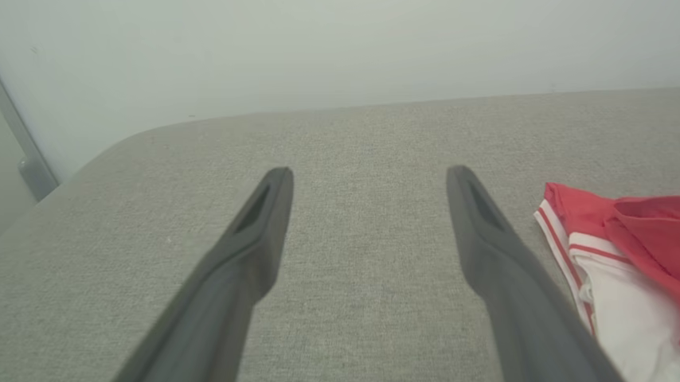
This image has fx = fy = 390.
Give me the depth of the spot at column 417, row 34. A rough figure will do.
0.60 m
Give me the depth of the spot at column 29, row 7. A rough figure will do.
0.67 m
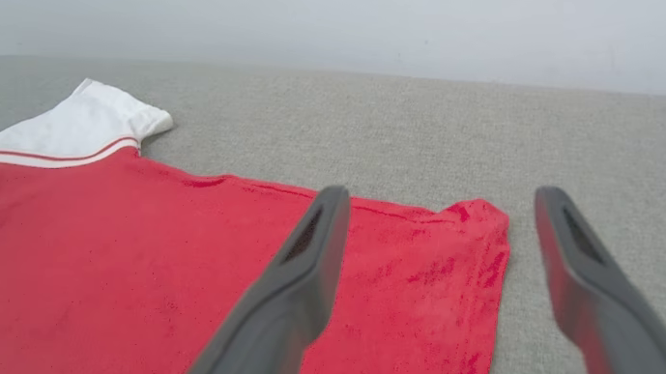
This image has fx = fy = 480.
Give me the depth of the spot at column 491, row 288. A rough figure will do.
0.25 m
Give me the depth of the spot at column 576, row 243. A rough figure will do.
0.08 m
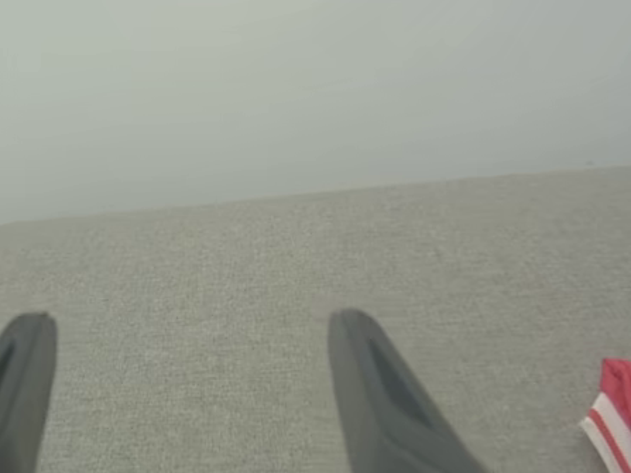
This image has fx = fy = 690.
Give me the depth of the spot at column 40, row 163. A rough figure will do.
0.65 m
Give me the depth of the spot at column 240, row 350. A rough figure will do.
0.32 m
